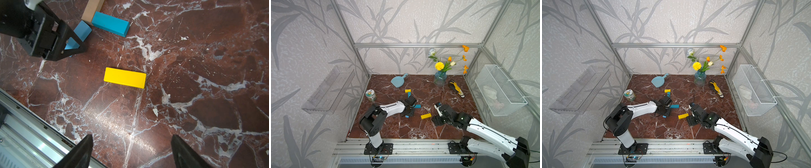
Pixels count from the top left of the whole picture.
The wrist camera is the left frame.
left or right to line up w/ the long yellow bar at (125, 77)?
left

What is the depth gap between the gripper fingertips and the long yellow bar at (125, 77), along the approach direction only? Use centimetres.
12.5

